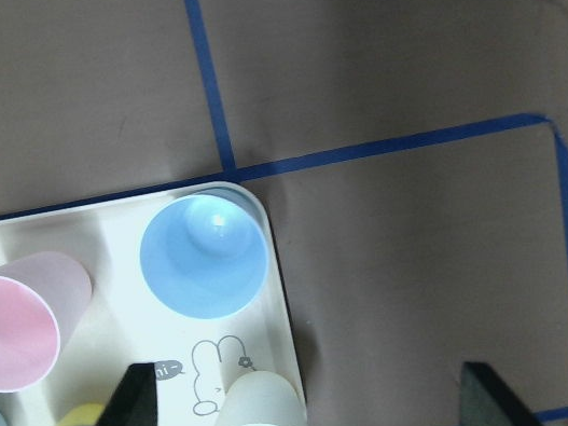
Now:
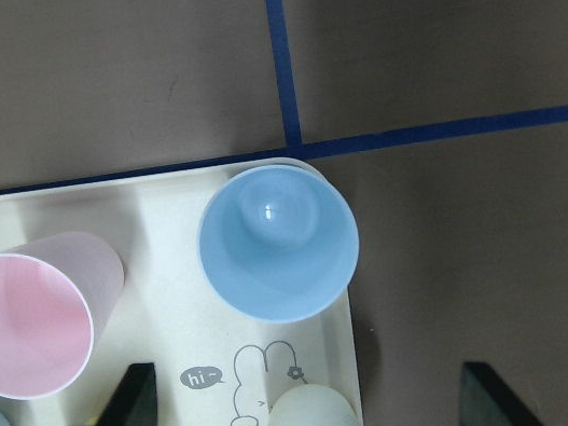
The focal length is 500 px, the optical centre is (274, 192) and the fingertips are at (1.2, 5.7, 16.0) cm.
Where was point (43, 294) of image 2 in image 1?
[20, 307]
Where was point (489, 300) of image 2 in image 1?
[407, 293]
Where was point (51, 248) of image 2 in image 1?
[27, 267]
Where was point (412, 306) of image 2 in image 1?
[341, 301]
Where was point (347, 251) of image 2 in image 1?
[264, 262]
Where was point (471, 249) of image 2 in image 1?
[387, 251]
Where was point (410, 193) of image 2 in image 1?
[331, 206]
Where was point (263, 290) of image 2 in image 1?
[201, 295]
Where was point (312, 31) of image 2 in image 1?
[236, 75]
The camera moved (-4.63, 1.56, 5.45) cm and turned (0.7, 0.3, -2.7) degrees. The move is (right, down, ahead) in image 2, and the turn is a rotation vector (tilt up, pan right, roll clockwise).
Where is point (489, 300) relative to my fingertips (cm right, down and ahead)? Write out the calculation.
Match in image 1: (407, 293)
Lens distortion: small
Corrected for the turn = (407, 293) rotated by (-0.7, -0.3, 2.7) degrees = (399, 305)
Parallax in x = 399 - 489 = -90 px
Pixels from centre = 399 - 274 = 125 px
Depth = (focal length · move right - pixels from centre · move ahead) / parallax = (500 · (-4.63) - 125 · 5.45) / (-90) = (-2315 - 681.25) / (-90) = -2996.25 / (-90) = 33.3 cm
Right of the camera = (x - centre x) · depth / focal length = (489 - 274) · 33.3 / 500 = 14.3 cm
Down from the camera = (y - centre y) · depth / focal length = (300 - 192) · 33.3 / 500 = 7.2 cm
Offset = (right, down, depth) - fingertips = (14.3, 7.2, 33.3) - (1.2, 5.7, 16.0) = (13.1, 1.5, 17.3) cm
Would closing now pinch that exact spot? no
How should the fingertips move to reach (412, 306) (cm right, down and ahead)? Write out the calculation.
Match in image 1: (341, 301)
Lens distortion: small
Corrected for the turn = (341, 301) rotated by (-0.7, -0.3, 2.7) degrees = (333, 310)
Parallax in x = 333 - 412 = -79 px
Pixels from centre = 333 - 274 = 59 px
Depth = (focal length · move right - pixels from centre · move ahead) / parallax = (500 · (-4.63) - 59 · 5.45) / (-79) = (-2315 - 321.55) / (-79) = -2636.55 / (-79) = 33.4 cm
Right of the camera = (x - centre x) · depth / focal length = (412 - 274) · 33.4 / 500 = 9.2 cm
Down from the camera = (y - centre y) · depth / focal length = (306 - 192) · 33.4 / 500 = 7.6 cm
Offset = (right, down, depth) - fingertips = (9.2, 7.6, 33.4) - (1.2, 5.7, 16.0) = (8.0, 1.9, 17.4) cm
Would closing now pinch that exact spot? no
